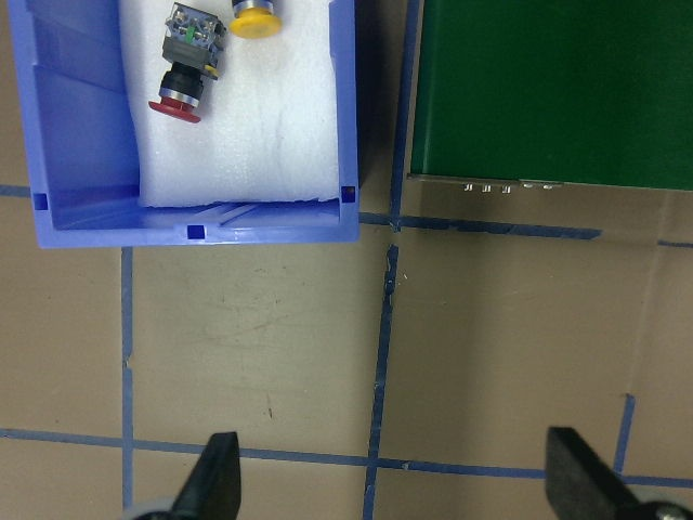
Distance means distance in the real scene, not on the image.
Prompt: Distance, the spot at pixel x=319, y=424 to the spot at pixel x=675, y=302? Tell me briefly.
Response: ~34.9 cm

Prompt: What's the camera depth reading for the spot at pixel x=558, y=414? Tell me briefly.
Response: The depth is 47.9 cm.

Prompt: In the actual world, the spot at pixel x=341, y=200 is how far from the spot at pixel x=178, y=490? Tell me briefly.
Response: Best guess: 36.3 cm.

